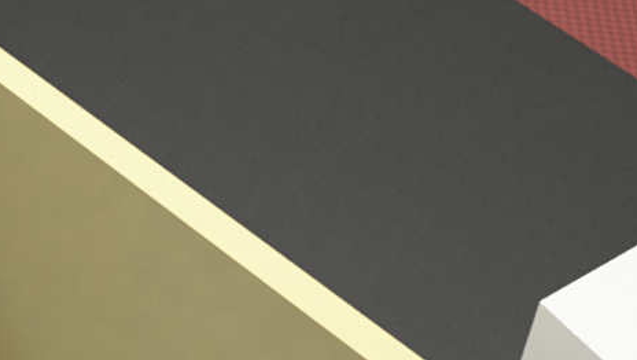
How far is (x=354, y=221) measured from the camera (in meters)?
0.505

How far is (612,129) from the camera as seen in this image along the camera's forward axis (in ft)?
1.832

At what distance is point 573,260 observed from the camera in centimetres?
50.2

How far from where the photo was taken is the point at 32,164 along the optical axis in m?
0.293

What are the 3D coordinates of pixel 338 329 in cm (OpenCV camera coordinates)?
(0.4, 2.7, 24.5)

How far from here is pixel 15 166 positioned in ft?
0.982

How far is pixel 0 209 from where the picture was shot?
1.035ft

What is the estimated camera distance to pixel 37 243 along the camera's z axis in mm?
311

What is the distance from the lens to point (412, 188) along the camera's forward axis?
521mm

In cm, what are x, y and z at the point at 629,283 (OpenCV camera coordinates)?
(10.2, 3.4, 44.6)

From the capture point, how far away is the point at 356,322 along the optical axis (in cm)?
24.7
